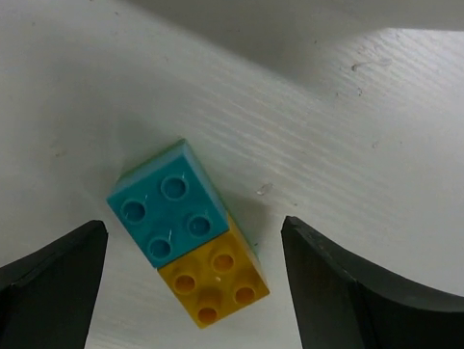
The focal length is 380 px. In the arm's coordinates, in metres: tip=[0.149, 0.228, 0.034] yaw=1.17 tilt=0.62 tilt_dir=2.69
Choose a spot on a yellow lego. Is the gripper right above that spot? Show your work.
Yellow lego: at (219, 281)
Going straight down, the gripper lands at: (193, 226)
Error right in the picture ≈ 0.009 m
Error up in the picture ≈ -0.017 m
Picture right, in the arm's axes = (cos(yaw), sin(yaw)) = (cos(1.17), sin(1.17)) = (0.390, 0.921)
Picture up, in the arm's axes = (-sin(yaw), cos(yaw)) = (-0.921, 0.390)
Move = error right × picture right + error up × picture up = 0.009 × (0.390, 0.921) + (-0.017) × (-0.921, 0.390) = (0.019, 0.002) m
New position = tip + move = (0.149, 0.228) + (0.019, 0.002) = (0.168, 0.230) m
Distance to move = √(0.019² + 0.002²) = 0.019 m
Lined up (within 0.02 m)? 0.019 < 0.02, so yes
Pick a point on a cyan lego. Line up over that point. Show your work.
Cyan lego: at (167, 208)
Going straight down, the gripper lands at: (193, 226)
Error right in the picture ≈ -0.010 m
Error up in the picture ≈ 0.012 m
Picture right, in the arm's axes = (cos(yaw), sin(yaw)) = (cos(1.17), sin(1.17)) = (0.390, 0.921)
Picture up, in the arm's axes = (-sin(yaw), cos(yaw)) = (-0.921, 0.390)
Move = error right × picture right + error up × picture up = -0.010 × (0.390, 0.921) + 0.012 × (-0.921, 0.390) = (-0.015, -0.005) m
New position = tip + move = (0.149, 0.228) + (-0.015, -0.005) = (0.134, 0.223) m
Distance to move = √((-0.015)² + (-0.005)²) = 0.016 m
Lined up before the move (within 0.02 m)? 0.016 < 0.02, so yes
